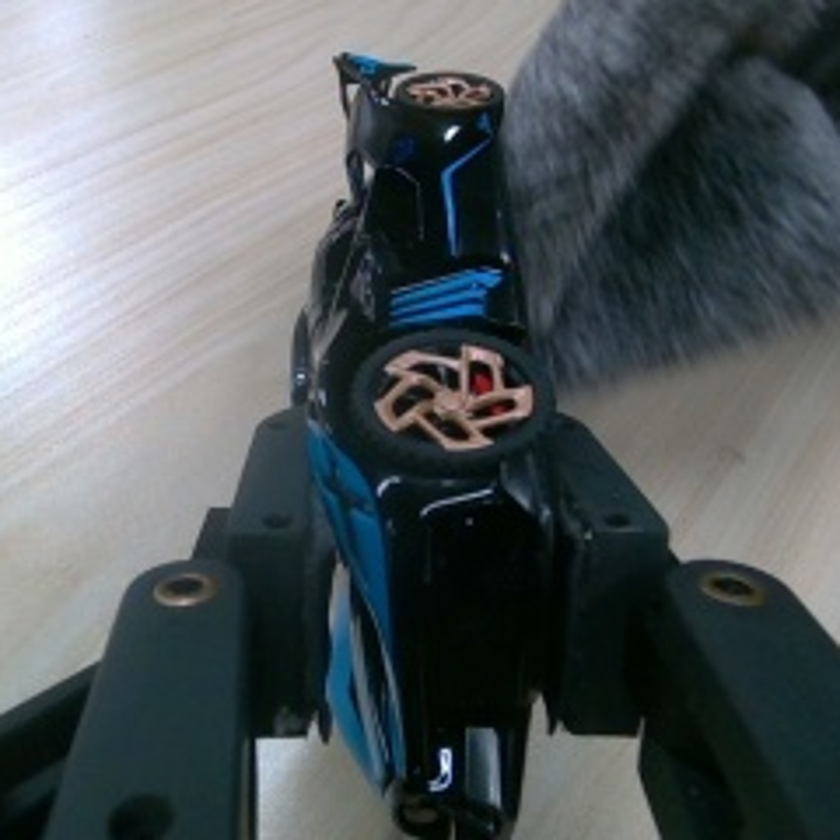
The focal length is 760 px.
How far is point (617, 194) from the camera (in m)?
0.139
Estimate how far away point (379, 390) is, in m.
0.084
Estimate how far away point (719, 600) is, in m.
0.067
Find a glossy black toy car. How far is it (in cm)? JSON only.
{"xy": [421, 299], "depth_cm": 9.9}
